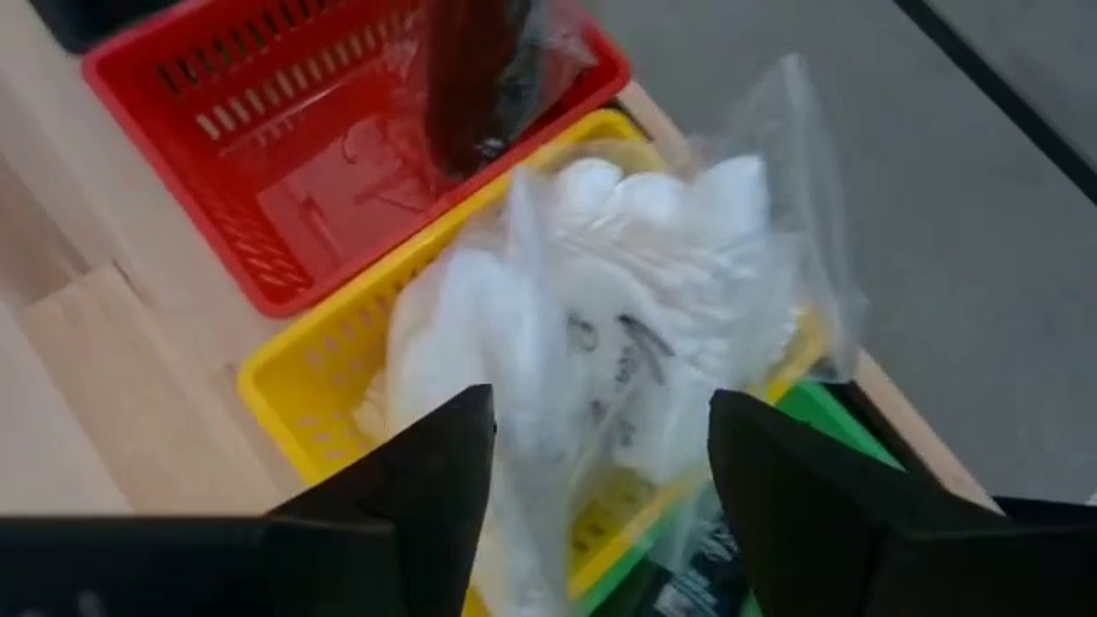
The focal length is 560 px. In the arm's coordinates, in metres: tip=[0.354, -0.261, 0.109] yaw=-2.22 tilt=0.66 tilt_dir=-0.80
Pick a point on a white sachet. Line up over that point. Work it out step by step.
White sachet: at (599, 317)
Where the gripper would land: (573, 424)
Gap right in the picture ≈ 0.006 m
Gap up in the picture ≈ 0.027 m
Picture right, in the arm's axes = (cos(yaw), sin(yaw)) = (cos(-2.22), sin(-2.22)) = (-0.605, -0.797)
Picture up, in the arm's axes = (-sin(yaw), cos(yaw)) = (0.797, -0.605)
Move = gap right × picture right + gap up × picture up = 0.006 × (-0.605, -0.797) + 0.027 × (0.797, -0.605) = (0.018, -0.021) m
Target = tip + move = (0.354, -0.261) + (0.018, -0.021) = (0.372, -0.282) m
Distance to move = √(0.018² + (-0.021)²) = 0.028 m
Lined up before moving (within 0.02 m)? 0.028 ≥ 0.02, so no
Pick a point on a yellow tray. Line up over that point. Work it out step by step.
Yellow tray: at (326, 386)
Where the gripper would land: (573, 424)
Gap right in the picture ≈ -0.076 m
Gap up in the picture ≈ 0.015 m
Picture right, in the arm's axes = (cos(yaw), sin(yaw)) = (cos(-2.22), sin(-2.22)) = (-0.605, -0.797)
Picture up, in the arm's axes = (-sin(yaw), cos(yaw)) = (0.797, -0.605)
Move = gap right × picture right + gap up × picture up = -0.076 × (-0.605, -0.797) + 0.015 × (0.797, -0.605) = (0.058, 0.051) m
Target = tip + move = (0.354, -0.261) + (0.058, 0.051) = (0.412, -0.210) m
Distance to move = √(0.058² + 0.051²) = 0.077 m
Lined up before moving (within 0.02 m)? 0.077 ≥ 0.02, so no
